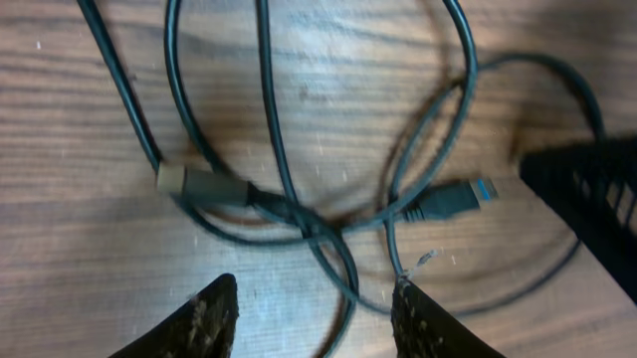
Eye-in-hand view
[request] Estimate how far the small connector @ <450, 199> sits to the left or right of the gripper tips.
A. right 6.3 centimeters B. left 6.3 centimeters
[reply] A
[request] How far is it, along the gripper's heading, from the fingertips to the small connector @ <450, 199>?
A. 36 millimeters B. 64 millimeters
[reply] B
